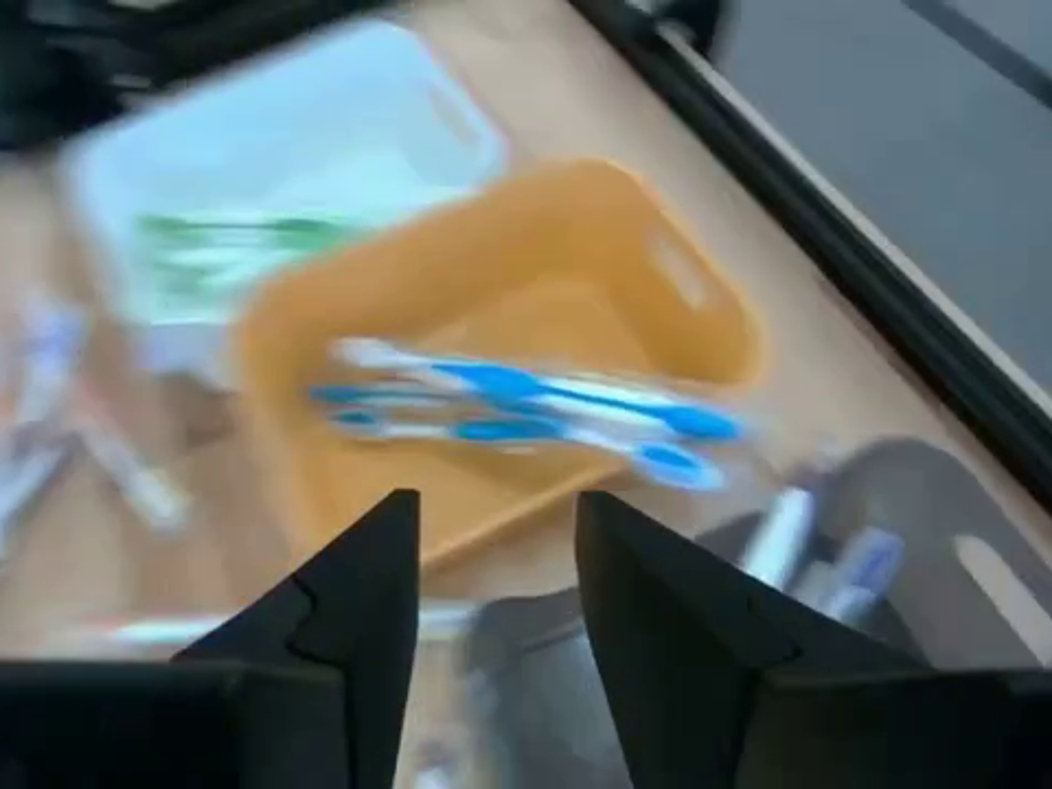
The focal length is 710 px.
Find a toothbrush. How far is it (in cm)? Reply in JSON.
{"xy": [638, 406], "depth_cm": 28.1}
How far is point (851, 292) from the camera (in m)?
0.375
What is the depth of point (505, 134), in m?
0.455
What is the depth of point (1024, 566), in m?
0.259
